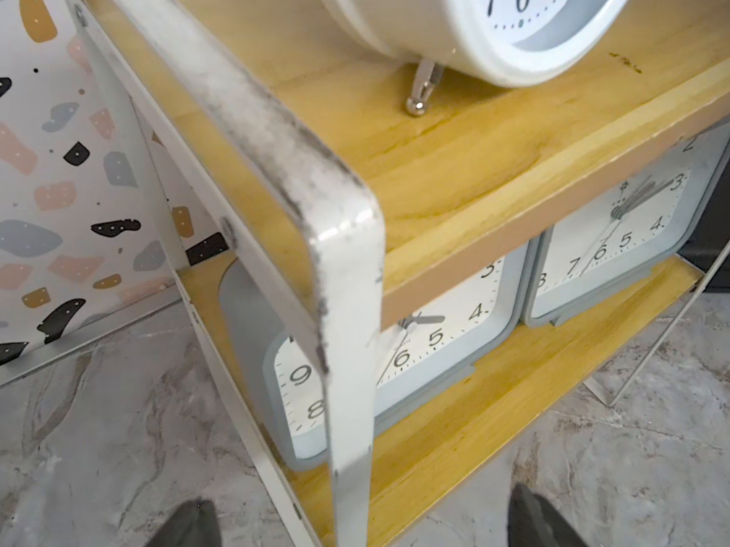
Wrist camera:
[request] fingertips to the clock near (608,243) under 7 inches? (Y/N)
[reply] N
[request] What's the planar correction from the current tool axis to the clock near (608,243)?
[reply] 5.5 inches to the right, then 1.5 inches down
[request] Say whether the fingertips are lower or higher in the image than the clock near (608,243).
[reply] lower
